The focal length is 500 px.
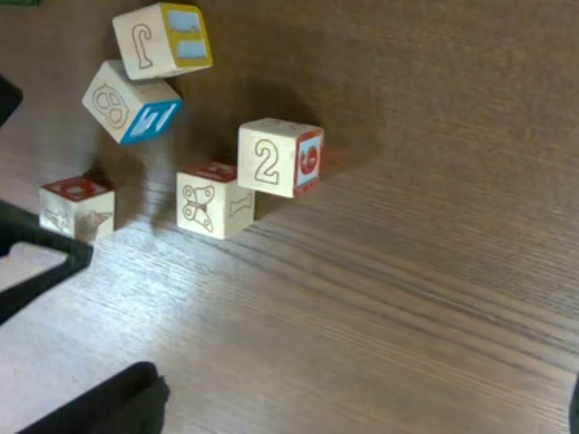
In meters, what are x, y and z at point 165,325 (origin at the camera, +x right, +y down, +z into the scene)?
(-0.080, 0.072, 0.349)

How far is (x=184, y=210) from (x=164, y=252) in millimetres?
69

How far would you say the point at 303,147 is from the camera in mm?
232

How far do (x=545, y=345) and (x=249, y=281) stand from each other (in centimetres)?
16.6

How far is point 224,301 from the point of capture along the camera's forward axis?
0.318 m

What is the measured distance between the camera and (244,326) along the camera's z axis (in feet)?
1.035

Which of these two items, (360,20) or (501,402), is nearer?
(360,20)

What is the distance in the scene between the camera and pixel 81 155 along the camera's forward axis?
337mm

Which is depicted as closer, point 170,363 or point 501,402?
point 501,402

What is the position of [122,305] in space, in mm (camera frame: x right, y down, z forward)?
(-111, 60, 363)

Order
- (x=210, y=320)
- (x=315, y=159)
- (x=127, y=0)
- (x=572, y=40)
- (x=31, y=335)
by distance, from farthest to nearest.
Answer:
(x=31, y=335) → (x=210, y=320) → (x=127, y=0) → (x=315, y=159) → (x=572, y=40)

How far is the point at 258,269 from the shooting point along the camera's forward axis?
0.975 feet

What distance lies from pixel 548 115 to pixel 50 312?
369 mm

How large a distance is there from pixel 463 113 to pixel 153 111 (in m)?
0.158

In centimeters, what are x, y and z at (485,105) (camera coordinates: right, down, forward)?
(8.6, -4.9, 20.9)

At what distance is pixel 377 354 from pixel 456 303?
0.188 feet

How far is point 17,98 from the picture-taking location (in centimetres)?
25.7

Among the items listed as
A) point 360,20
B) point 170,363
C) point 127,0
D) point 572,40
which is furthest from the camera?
point 170,363

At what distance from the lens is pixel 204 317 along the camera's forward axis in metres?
0.329

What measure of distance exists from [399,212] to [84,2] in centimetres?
21.4

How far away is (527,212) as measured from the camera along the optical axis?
214 mm

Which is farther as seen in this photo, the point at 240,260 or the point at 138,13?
the point at 240,260

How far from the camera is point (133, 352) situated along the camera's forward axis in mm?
373
